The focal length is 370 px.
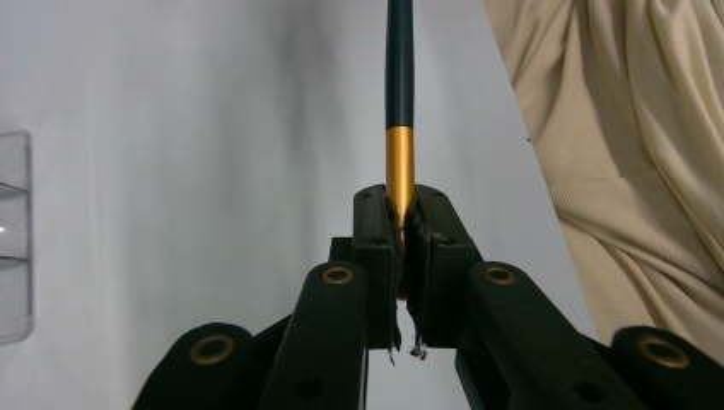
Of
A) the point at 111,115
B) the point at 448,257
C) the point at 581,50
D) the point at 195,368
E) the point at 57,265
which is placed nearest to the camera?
the point at 195,368

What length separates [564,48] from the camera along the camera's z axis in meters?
0.301

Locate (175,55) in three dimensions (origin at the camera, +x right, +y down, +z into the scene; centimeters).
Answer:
(-12.4, -10.0, 24.5)

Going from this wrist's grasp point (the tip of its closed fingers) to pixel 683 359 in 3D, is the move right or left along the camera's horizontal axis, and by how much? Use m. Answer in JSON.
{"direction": "right", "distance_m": 0.038}

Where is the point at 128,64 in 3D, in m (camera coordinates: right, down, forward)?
(-0.154, -0.093, 0.243)

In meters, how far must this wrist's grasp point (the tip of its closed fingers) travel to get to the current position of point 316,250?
0.111

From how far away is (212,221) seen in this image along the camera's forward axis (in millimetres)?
220

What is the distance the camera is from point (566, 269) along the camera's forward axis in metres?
0.217

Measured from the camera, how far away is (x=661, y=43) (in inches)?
9.51

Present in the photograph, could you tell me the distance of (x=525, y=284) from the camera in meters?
0.070

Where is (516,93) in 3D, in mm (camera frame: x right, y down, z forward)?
(125, -91, 299)

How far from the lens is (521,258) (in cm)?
21.8

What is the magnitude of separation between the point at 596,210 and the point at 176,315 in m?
0.285

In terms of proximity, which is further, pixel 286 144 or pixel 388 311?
pixel 286 144

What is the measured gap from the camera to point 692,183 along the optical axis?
0.230 m

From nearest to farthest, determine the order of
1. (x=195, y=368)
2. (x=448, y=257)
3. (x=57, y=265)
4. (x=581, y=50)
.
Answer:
1. (x=195, y=368)
2. (x=448, y=257)
3. (x=57, y=265)
4. (x=581, y=50)

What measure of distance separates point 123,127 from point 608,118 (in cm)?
33.9

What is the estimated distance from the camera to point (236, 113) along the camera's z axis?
0.236 metres

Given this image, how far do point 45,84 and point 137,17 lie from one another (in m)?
0.073

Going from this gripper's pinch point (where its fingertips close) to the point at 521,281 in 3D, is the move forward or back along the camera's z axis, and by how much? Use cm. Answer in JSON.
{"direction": "back", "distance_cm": 4.3}

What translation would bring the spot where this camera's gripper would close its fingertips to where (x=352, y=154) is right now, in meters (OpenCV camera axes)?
(-0.015, -0.039, 0.117)

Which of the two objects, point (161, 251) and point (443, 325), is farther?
point (161, 251)

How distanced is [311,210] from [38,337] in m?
0.165

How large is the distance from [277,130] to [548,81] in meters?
0.223

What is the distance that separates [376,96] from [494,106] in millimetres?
77

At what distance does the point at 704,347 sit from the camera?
25.0 cm
